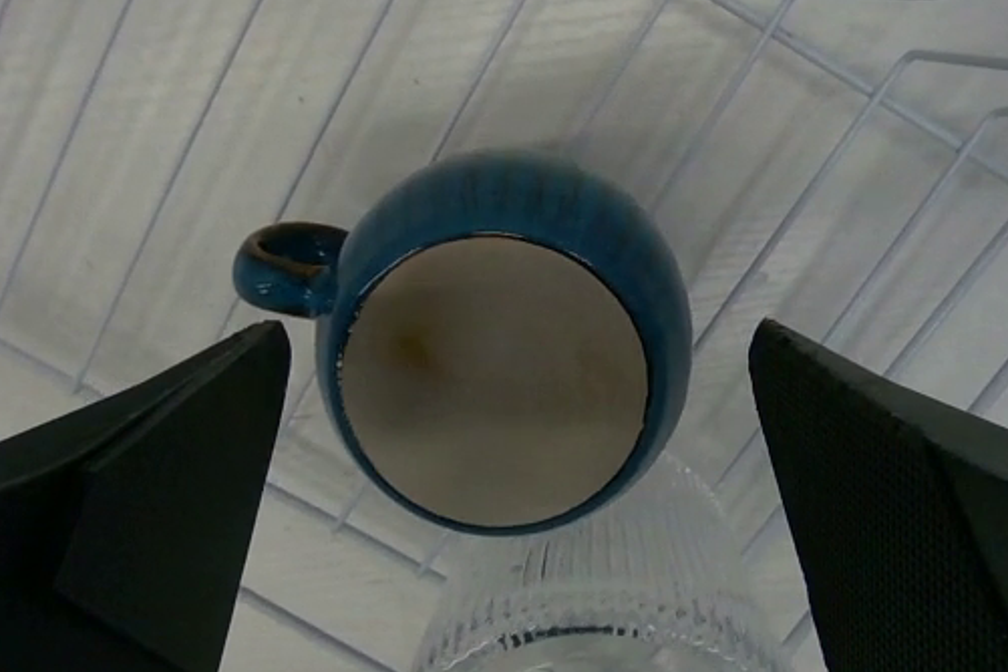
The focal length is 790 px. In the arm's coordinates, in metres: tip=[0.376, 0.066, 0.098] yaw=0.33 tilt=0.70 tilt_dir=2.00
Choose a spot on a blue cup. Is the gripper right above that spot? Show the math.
Blue cup: at (501, 318)
Going straight down, the gripper lands at: (516, 317)
Error right in the image ≈ -0.003 m
Error up in the image ≈ -0.001 m
Image right, in the arm's axes = (cos(yaw), sin(yaw)) = (cos(0.33), sin(0.33)) = (0.946, 0.324)
Image up, in the arm's axes = (-sin(yaw), cos(yaw)) = (-0.324, 0.946)
Move = error right · image right + error up · image up = -0.003 · (0.946, 0.324) + (-0.001) · (-0.324, 0.946) = (-0.003, -0.002) m
New position = tip + move = (0.376, 0.066) + (-0.003, -0.002) = (0.373, 0.064) m
Length of the move = √((-0.003)² + (-0.002)²) = 0.004 m
Lined up (within 0.02 m)? 0.004 < 0.02, so yes
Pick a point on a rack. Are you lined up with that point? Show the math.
Rack: at (73, 61)
Going straight down, the gripper lands at: (516, 317)
Error right in the image ≈ -0.141 m
Error up in the image ≈ 0.051 m
Image right, in the arm's axes = (cos(yaw), sin(yaw)) = (cos(0.33), sin(0.33)) = (0.946, 0.324)
Image up, in the arm's axes = (-sin(yaw), cos(yaw)) = (-0.324, 0.946)
Move = error right · image right + error up · image up = -0.141 · (0.946, 0.324) + 0.051 · (-0.324, 0.946) = (-0.150, 0.003) m
New position = tip + move = (0.376, 0.066) + (-0.150, 0.003) = (0.226, 0.069) m
Length of the move = √((-0.150)² + 0.003²) = 0.150 m
Lined up (within 0.02 m)? 0.150 ≥ 0.02, so no
